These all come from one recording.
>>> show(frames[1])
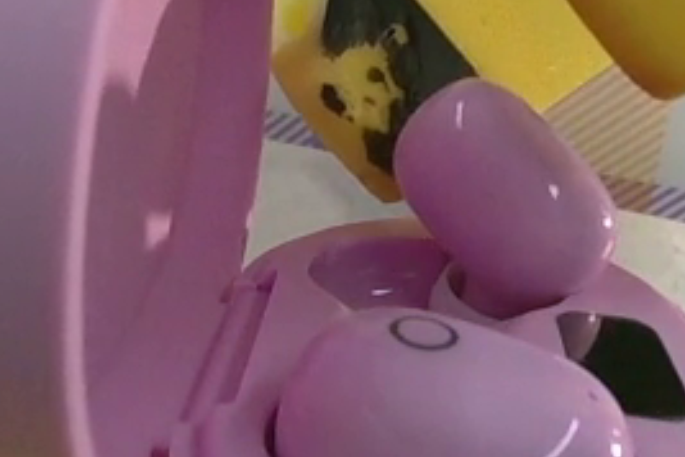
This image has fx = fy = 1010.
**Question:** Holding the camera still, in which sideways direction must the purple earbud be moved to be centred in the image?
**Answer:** left

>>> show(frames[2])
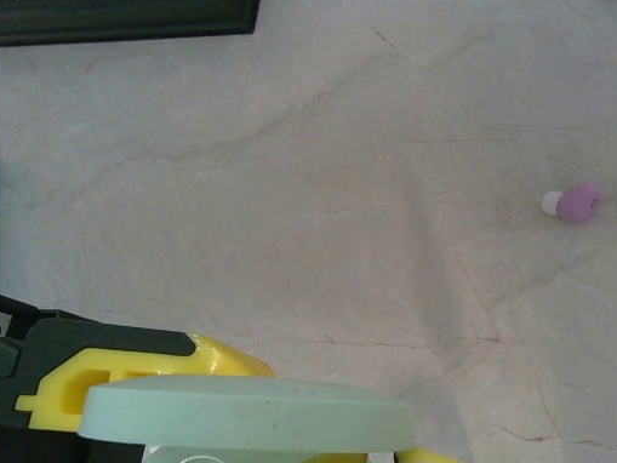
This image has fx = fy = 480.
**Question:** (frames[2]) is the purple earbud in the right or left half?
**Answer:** right

